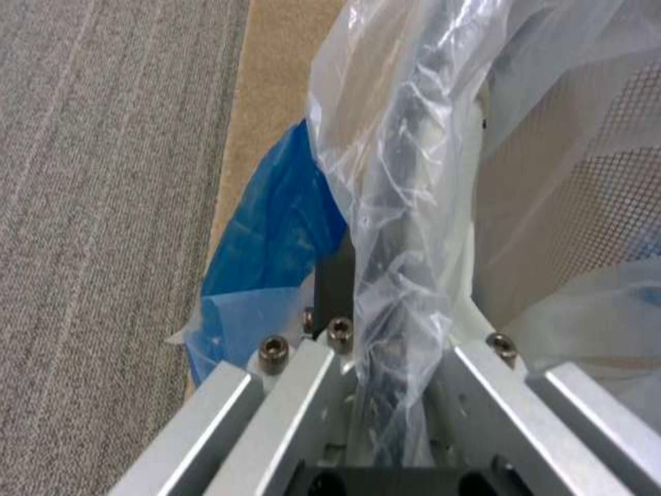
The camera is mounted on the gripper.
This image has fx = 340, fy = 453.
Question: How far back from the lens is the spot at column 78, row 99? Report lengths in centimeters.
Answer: approximately 50.2 cm

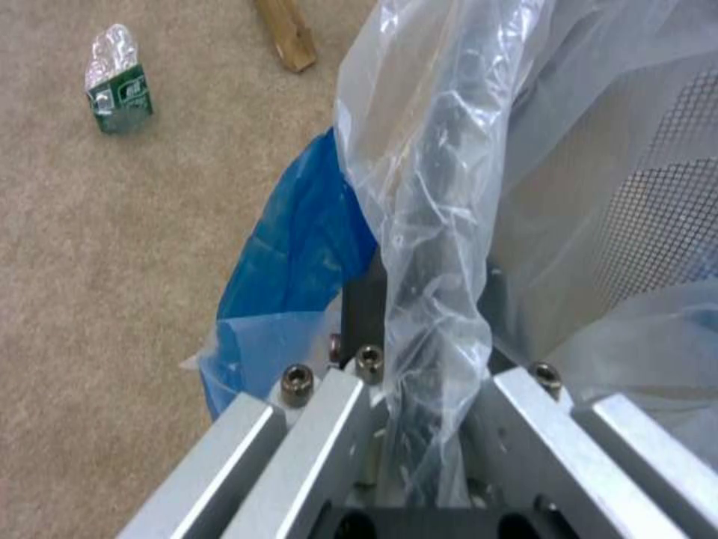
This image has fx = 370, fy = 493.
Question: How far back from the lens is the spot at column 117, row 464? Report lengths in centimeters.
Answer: approximately 39.0 cm

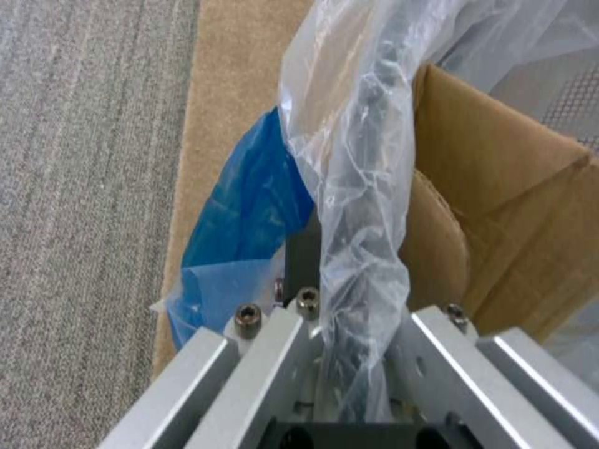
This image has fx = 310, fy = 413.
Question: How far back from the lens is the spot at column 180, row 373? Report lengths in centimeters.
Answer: approximately 7.2 cm

